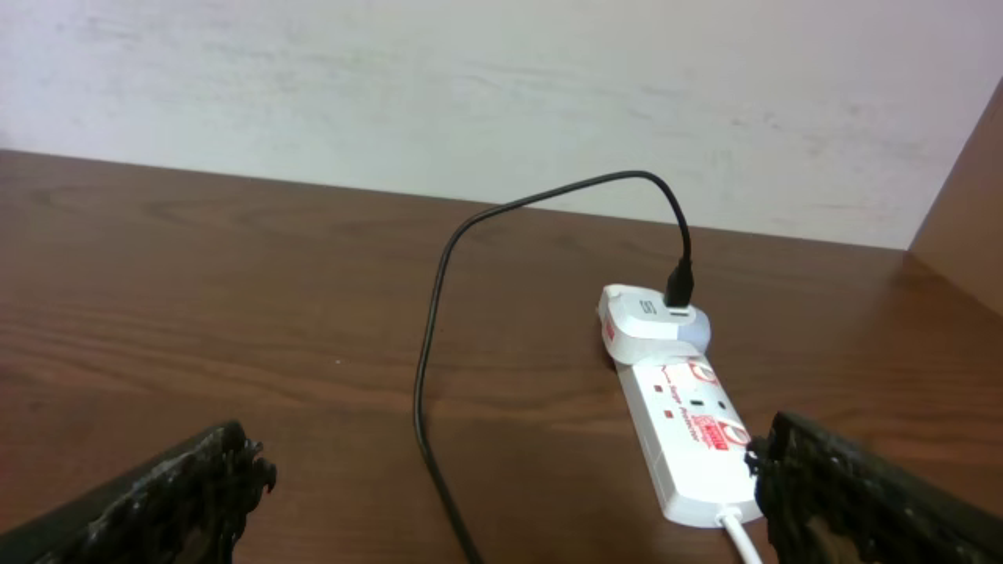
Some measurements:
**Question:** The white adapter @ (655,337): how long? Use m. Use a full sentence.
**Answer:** The estimated length of the white adapter @ (655,337) is 0.157 meters.

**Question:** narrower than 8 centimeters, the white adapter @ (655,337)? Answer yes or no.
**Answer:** Yes

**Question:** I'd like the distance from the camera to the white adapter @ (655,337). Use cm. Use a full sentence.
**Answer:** The distance between the lens and the white adapter @ (655,337) is 33.8 centimeters.

